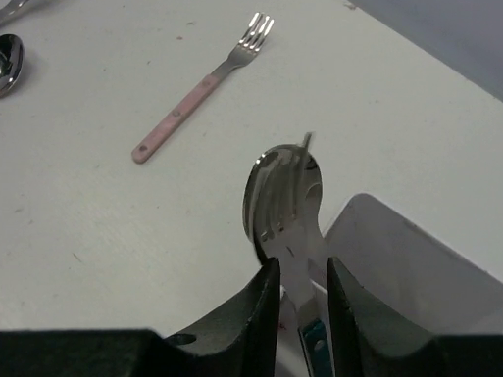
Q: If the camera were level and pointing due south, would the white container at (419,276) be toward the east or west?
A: west
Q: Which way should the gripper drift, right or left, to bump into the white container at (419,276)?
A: right
